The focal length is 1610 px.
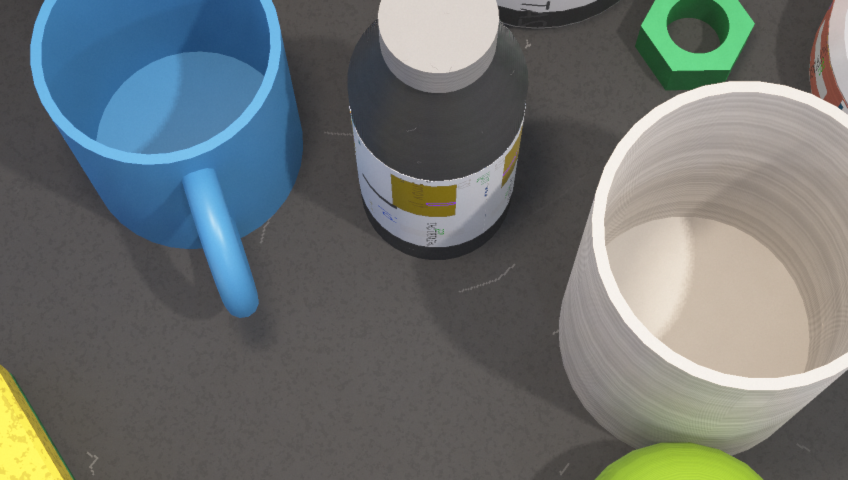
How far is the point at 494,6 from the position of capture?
399 millimetres

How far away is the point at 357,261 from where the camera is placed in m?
0.518

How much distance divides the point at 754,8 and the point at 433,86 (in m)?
0.182

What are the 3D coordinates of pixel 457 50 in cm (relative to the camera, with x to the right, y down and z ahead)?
(0.8, -4.7, 39.6)

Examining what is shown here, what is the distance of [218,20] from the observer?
507 millimetres

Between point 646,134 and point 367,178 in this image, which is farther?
point 367,178

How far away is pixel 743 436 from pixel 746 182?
0.076 meters

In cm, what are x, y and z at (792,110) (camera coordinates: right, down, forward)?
(9.7, -3.4, 42.1)

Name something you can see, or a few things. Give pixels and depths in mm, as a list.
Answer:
- bottle [437,123]: 418 mm

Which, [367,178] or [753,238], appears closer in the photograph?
[367,178]

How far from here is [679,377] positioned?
1.319 feet

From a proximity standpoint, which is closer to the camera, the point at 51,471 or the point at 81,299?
the point at 51,471

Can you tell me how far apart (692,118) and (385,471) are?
15.0 cm

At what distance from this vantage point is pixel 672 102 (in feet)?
1.361

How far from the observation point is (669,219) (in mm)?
517

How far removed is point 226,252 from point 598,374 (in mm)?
111

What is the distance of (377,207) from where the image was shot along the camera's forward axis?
0.491 meters

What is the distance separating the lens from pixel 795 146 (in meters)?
0.440
